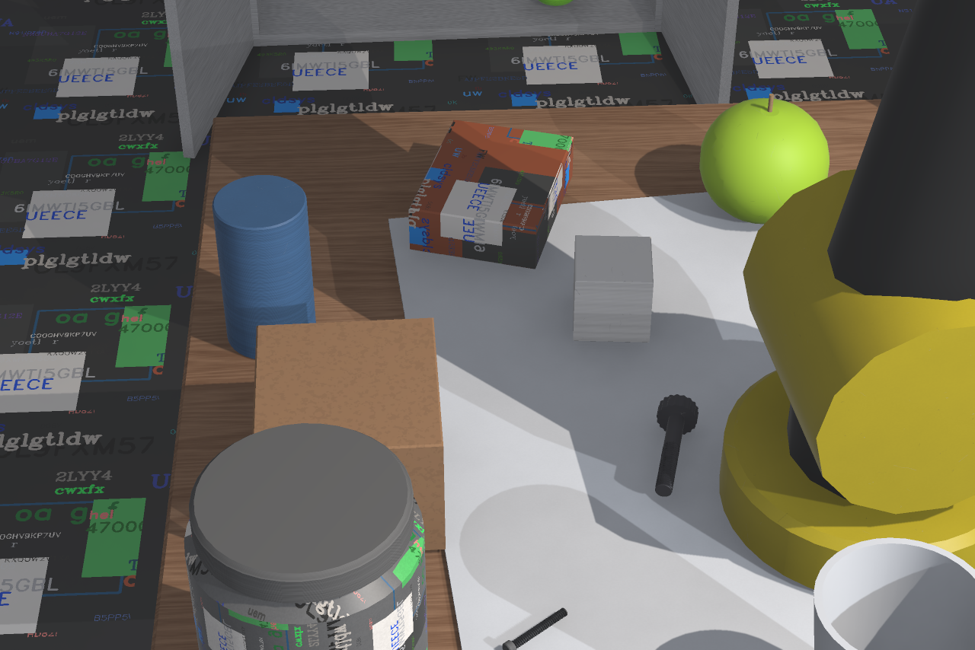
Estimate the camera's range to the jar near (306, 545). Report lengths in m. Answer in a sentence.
Looking through the camera, the jar near (306, 545) is about 0.66 metres away.
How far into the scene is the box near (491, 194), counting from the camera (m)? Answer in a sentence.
The depth of the box near (491, 194) is 0.99 metres.
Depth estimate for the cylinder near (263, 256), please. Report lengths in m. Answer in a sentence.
The camera sees the cylinder near (263, 256) at a depth of 0.89 metres.
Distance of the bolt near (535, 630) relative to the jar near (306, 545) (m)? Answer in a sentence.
In the real scene, the jar near (306, 545) and the bolt near (535, 630) are separated by 0.16 metres, point to point.
